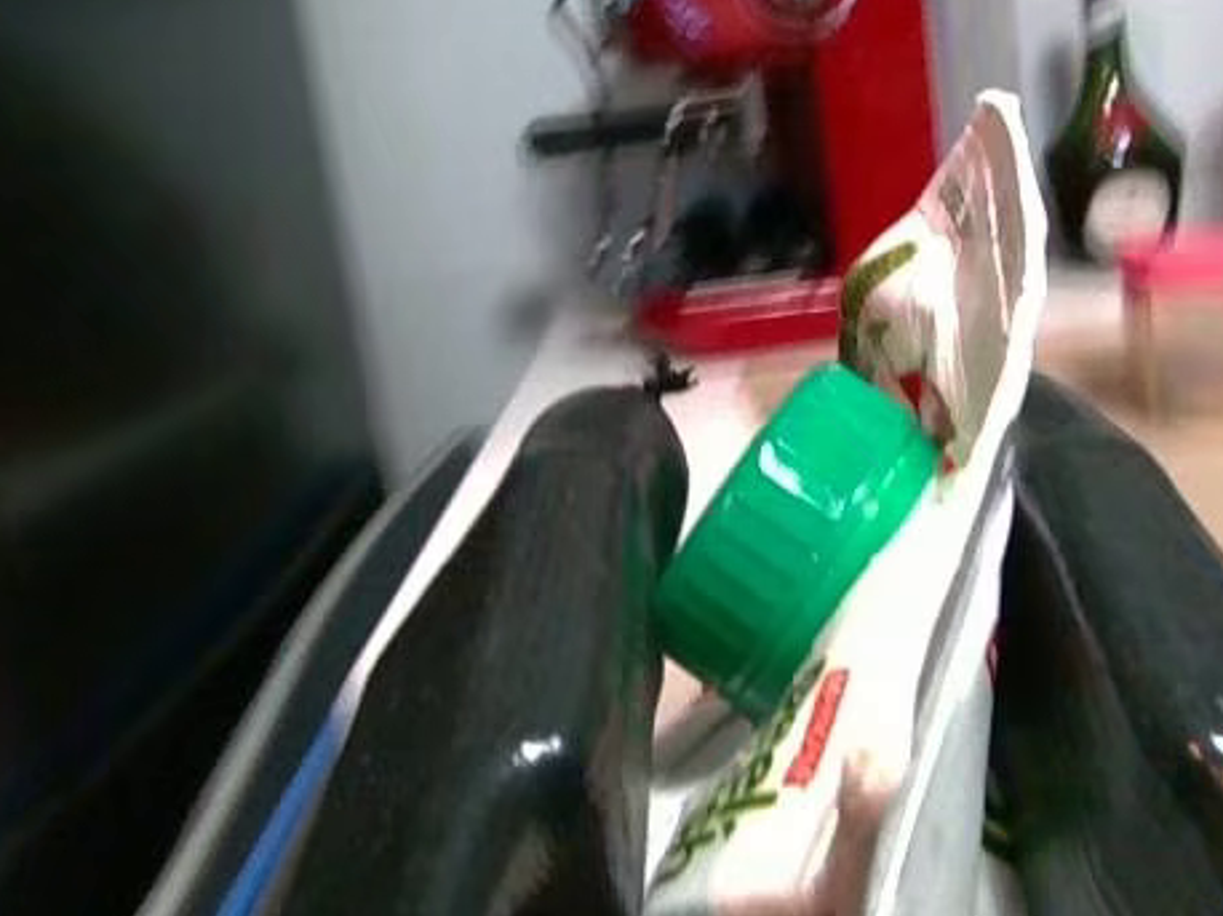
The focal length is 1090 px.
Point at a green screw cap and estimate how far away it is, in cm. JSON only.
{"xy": [789, 522], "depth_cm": 7.8}
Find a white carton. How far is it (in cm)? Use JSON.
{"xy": [922, 701], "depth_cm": 6.7}
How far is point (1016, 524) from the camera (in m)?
0.073
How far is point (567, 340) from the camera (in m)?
0.752
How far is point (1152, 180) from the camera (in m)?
0.754
